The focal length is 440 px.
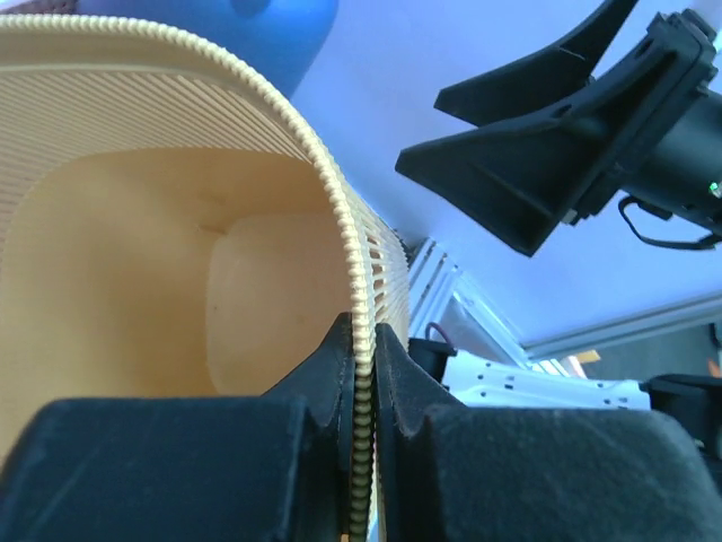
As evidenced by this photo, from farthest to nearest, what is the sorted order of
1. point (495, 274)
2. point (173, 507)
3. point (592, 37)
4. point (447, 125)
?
point (495, 274) → point (447, 125) → point (592, 37) → point (173, 507)

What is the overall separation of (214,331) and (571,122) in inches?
7.25

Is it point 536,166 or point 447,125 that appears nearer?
point 536,166

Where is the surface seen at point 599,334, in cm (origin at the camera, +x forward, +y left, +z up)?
(72.5, -38.4, -9.9)

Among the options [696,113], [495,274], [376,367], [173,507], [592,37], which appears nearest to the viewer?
[173,507]

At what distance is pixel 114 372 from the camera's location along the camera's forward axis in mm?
201

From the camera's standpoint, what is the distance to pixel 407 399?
0.081 meters

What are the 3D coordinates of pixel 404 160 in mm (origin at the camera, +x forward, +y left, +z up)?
(216, -18, 56)

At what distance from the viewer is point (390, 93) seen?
62.6cm

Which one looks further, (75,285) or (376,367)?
(75,285)

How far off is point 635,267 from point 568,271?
0.094 meters

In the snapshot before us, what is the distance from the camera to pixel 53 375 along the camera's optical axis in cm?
18.5

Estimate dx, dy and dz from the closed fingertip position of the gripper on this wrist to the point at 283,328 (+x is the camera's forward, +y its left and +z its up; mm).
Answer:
(57, 39, -6)

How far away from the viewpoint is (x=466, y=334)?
746 mm

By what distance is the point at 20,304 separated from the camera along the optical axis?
17.8 centimetres

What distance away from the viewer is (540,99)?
26.8 centimetres

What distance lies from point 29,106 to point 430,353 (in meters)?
0.394

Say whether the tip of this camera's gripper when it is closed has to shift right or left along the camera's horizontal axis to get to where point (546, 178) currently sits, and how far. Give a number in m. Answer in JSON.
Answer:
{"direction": "right", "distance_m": 0.080}

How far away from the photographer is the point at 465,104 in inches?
11.11

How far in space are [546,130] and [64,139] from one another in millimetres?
192

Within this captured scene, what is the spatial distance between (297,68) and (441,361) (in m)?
0.327

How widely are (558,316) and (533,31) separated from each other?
1.505 feet

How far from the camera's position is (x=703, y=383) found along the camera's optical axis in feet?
1.329

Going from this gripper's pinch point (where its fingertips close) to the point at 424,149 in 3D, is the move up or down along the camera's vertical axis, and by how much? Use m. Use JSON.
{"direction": "up", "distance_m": 0.078}

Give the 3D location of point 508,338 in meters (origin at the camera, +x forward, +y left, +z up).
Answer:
(0.806, -0.257, -0.116)

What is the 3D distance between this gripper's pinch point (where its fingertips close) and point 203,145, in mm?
99

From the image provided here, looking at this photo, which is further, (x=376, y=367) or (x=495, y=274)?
(x=495, y=274)
